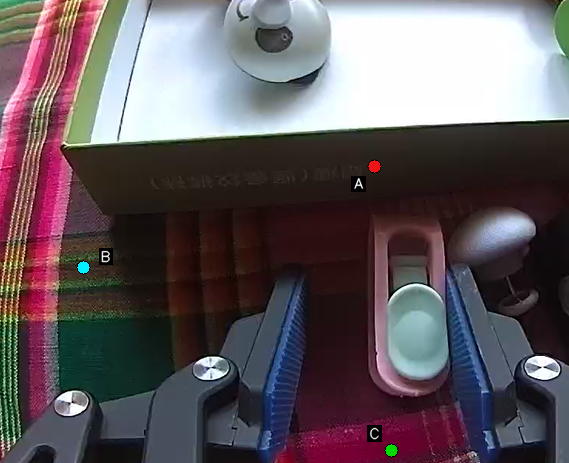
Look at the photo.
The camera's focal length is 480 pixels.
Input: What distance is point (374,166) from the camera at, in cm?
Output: 12.4 cm
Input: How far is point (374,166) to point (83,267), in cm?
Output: 9.3 cm
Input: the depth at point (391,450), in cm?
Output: 11.3 cm
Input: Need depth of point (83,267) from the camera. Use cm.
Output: 13.9 cm
